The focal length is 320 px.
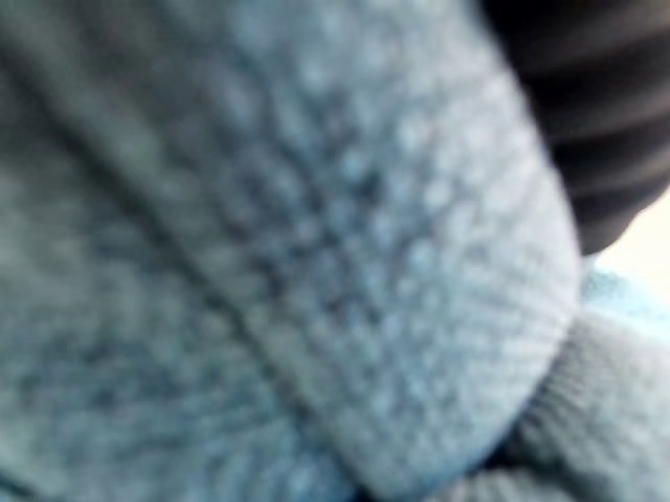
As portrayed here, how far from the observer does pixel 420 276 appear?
70 mm

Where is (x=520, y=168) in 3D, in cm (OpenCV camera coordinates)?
(4.5, -2.3, 8.1)

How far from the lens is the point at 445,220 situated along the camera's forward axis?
70 mm

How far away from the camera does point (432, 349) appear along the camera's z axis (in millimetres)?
73

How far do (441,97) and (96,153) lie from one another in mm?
64

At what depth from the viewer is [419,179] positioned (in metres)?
0.067

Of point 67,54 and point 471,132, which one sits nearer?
point 67,54

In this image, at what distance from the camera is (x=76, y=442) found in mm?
36

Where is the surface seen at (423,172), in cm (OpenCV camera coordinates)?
(1.7, -1.9, 6.7)

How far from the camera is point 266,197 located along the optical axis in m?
0.040

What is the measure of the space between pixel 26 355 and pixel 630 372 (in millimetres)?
99

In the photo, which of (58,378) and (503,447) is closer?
(58,378)

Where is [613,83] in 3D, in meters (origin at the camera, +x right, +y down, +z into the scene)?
(0.078, -0.051, 0.090)

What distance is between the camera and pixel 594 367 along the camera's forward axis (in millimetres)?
67

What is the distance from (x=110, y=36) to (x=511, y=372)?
0.285 ft

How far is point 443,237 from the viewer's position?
0.071 m

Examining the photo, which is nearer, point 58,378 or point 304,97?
point 58,378

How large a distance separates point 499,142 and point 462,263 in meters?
0.035

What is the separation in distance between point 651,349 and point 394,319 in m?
0.065

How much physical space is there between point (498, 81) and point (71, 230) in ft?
0.287

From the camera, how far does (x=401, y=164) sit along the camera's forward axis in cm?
6.5
